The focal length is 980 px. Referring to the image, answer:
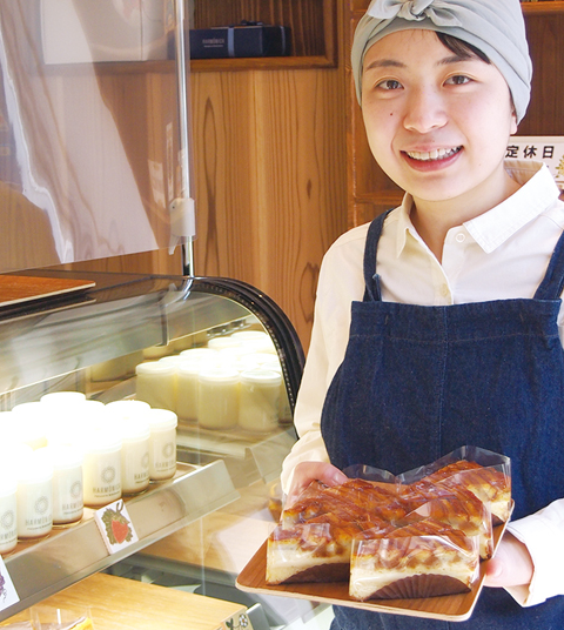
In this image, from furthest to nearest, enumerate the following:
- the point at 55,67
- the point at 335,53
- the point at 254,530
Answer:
the point at 335,53 → the point at 254,530 → the point at 55,67

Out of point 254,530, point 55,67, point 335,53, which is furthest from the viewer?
point 335,53

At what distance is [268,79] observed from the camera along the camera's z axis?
3.07 meters

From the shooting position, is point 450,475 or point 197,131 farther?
point 197,131

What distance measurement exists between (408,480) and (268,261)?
2036 millimetres

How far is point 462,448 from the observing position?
1225 mm

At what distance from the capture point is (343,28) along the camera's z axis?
109 inches

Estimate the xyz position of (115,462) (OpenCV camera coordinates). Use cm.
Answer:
(-25, 23, 150)

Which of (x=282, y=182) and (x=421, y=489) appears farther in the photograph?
(x=282, y=182)

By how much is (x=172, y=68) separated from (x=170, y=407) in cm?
58

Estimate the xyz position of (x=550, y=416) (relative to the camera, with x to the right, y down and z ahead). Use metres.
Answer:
(0.33, 0.13, 1.23)

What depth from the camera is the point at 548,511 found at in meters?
1.14

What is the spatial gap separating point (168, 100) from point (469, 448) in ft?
2.69

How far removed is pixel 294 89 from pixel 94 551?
6.51 ft

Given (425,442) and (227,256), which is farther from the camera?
(227,256)

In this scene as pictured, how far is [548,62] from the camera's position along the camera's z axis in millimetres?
2791

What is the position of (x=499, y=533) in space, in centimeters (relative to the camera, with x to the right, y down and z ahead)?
(25, 24, 111)

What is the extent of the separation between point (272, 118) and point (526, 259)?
1931 mm

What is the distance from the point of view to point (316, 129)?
307cm

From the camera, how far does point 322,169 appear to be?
10.1 feet

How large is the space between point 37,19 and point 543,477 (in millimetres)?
952

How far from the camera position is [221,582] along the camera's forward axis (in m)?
1.77

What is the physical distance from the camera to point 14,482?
134 cm
